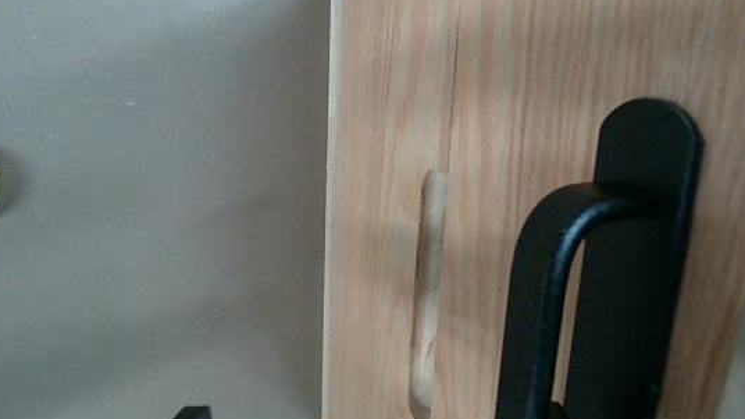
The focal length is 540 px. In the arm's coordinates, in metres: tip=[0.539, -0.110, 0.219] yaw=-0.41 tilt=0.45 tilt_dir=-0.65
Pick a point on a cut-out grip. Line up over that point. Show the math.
Cut-out grip: at (431, 290)
Spot straight below the gripper: (246, 216)
Error right in the picture: about 0.055 m
Error up in the picture: about -0.004 m
Picture right, in the arm's axes = (cos(yaw), sin(yaw)) = (cos(-0.41), sin(-0.41)) = (0.917, -0.399)
Picture up, in the arm's axes = (-sin(yaw), cos(yaw)) = (0.399, 0.917)
Move = error right * picture right + error up * picture up = 0.055 * (0.917, -0.399) + (-0.004) * (0.399, 0.917) = (0.049, -0.026) m
Target = tip + move = (0.539, -0.110) + (0.049, -0.026) = (0.588, -0.136) m
Distance to move = sqrt(0.049^2 + (-0.026)^2) = 0.055 m
Lined up before the move (within 0.02 m)? 0.055 >= 0.02, so no
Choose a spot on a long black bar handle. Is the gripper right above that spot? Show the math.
Long black bar handle: at (537, 331)
Spot straight below the gripper: (246, 216)
Error right in the picture: about 0.024 m
Error up in the picture: about 0.035 m (as if seen from straight overhead; perspective puts the point's pixel below the landing spot)
Picture right, in the arm's axes = (cos(yaw), sin(yaw)) = (cos(-0.41), sin(-0.41)) = (0.917, -0.399)
Picture up, in the arm's axes = (-sin(yaw), cos(yaw)) = (0.399, 0.917)
Move = error right * picture right + error up * picture up = 0.024 * (0.917, -0.399) + 0.035 * (0.399, 0.917) = (0.036, 0.023) m
Target = tip + move = (0.539, -0.110) + (0.036, 0.023) = (0.575, -0.087) m
Distance to move = sqrt(0.036^2 + 0.023^2) = 0.043 m
Lined up (within 0.02 m)? 0.043 >= 0.02, so no
